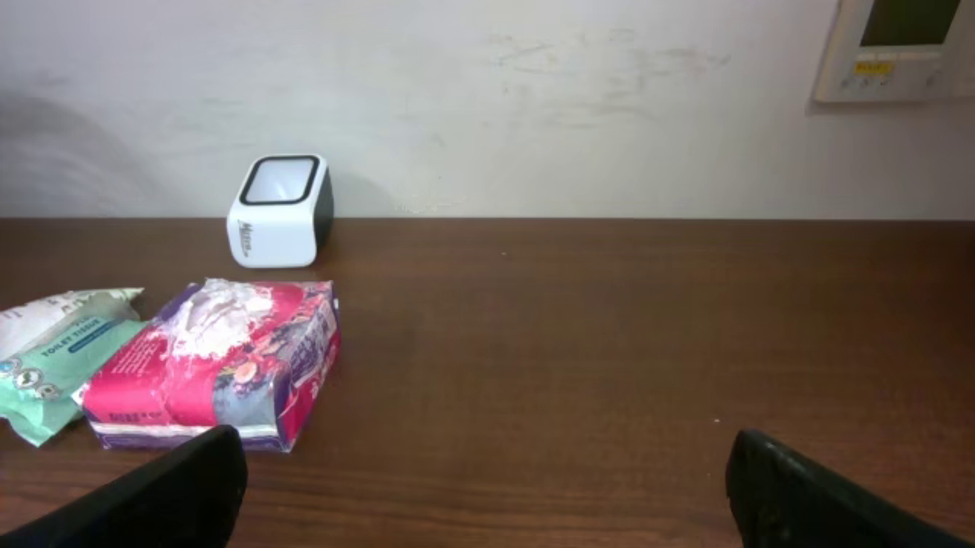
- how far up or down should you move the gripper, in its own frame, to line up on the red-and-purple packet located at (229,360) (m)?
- It's 0.100 meters down in the gripper's frame.
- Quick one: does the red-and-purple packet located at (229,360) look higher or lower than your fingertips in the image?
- The red-and-purple packet located at (229,360) is higher in the image.
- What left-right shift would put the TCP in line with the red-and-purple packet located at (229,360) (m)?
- 0.154 meters left, more or less.
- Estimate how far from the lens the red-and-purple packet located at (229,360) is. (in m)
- Estimated at 0.297 meters.
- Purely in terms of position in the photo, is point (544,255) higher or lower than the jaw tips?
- Point (544,255) is higher in the photo.
